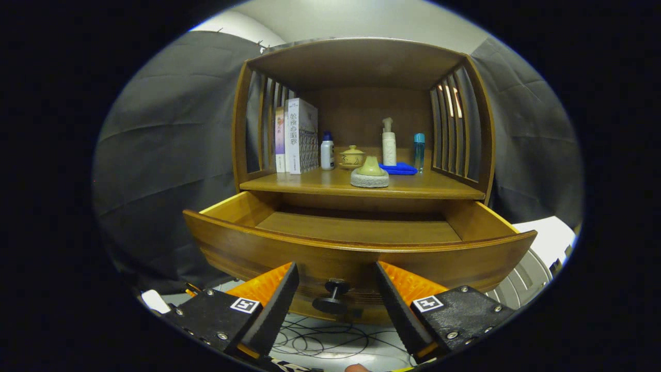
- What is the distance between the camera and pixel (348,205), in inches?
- 19.7 inches.
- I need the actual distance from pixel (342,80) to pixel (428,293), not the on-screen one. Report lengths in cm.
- 64.8 centimeters.
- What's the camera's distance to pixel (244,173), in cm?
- 36.0 centimeters.
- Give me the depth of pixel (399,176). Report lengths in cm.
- 40.9 centimeters.
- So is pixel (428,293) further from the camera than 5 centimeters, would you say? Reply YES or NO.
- YES.
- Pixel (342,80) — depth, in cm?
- 46.1 centimeters.
